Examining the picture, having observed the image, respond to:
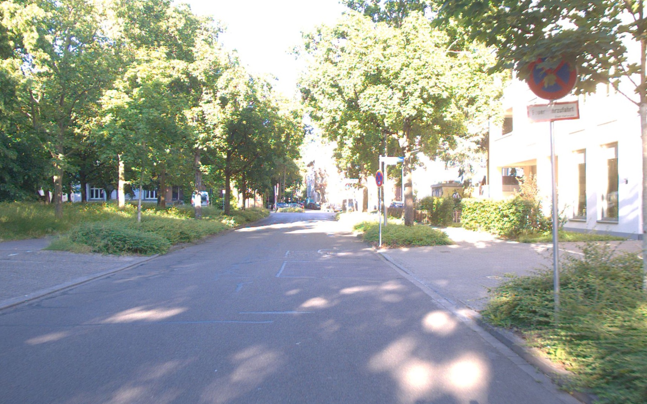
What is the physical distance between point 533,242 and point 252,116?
22962mm

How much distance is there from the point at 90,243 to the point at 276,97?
1091 inches

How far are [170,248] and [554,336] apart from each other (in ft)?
52.5

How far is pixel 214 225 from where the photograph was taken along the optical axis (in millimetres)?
31416

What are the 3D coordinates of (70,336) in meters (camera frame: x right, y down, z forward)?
(-3.02, 1.54, 7.27)

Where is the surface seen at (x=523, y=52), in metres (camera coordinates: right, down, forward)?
(2.20, -1.57, 6.68)

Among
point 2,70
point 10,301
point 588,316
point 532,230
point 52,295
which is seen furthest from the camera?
point 532,230

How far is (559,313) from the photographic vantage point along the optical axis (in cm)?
613

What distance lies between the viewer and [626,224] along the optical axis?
2271cm

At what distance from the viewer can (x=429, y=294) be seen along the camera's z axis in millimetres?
10520

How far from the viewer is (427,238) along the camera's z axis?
2209 centimetres

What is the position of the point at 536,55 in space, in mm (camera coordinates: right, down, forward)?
(2382, -1565, 6774)

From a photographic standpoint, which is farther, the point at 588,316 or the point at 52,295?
the point at 52,295

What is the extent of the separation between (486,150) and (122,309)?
41567mm

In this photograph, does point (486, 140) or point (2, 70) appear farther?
point (486, 140)

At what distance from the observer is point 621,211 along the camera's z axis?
75.8ft

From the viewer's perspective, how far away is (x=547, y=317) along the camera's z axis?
6362 millimetres

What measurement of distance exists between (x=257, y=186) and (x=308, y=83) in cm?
3592

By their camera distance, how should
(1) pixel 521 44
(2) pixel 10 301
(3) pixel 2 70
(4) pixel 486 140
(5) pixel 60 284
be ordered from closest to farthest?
(1) pixel 521 44 < (2) pixel 10 301 < (5) pixel 60 284 < (3) pixel 2 70 < (4) pixel 486 140

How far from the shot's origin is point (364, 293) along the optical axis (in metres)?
10.5

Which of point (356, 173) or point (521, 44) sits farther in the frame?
point (356, 173)

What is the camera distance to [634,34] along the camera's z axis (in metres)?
6.11

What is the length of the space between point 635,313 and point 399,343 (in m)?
2.43
